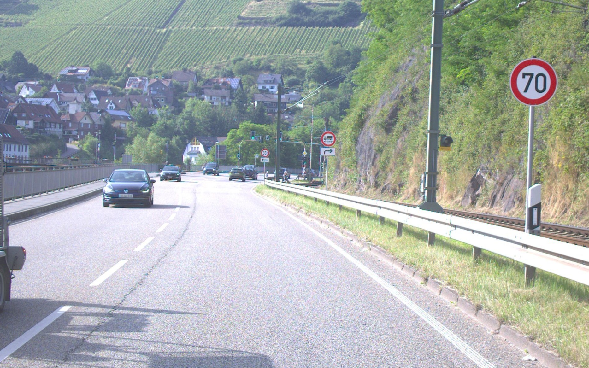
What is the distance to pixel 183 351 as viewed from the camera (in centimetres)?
890

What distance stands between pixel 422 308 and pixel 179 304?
267cm

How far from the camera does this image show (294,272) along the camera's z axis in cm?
1572

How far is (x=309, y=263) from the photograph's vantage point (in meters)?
17.4

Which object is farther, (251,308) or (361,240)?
(361,240)

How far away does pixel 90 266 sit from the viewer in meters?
16.5

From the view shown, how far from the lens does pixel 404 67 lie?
77067 mm

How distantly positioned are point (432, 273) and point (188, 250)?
6523mm

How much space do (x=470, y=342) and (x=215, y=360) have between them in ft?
7.69

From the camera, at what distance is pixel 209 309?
38.2 feet

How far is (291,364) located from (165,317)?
290 cm

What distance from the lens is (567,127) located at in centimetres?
3849

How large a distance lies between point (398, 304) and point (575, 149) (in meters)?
27.5

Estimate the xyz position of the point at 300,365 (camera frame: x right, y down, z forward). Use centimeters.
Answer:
(5, 139, 834)

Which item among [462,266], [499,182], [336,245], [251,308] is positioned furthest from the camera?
[499,182]

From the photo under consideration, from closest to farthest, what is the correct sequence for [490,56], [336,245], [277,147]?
[336,245] < [490,56] < [277,147]

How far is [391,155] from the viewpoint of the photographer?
7182cm

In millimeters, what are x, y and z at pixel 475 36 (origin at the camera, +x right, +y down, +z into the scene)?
(9371, -7589, 55795)

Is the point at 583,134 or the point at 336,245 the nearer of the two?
the point at 336,245

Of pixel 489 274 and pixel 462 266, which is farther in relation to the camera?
pixel 462 266

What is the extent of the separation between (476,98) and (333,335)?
46636 millimetres

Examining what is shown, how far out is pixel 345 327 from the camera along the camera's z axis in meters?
10.4

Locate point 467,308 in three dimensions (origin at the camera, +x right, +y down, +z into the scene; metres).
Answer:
(1.85, 1.33, 11.58)
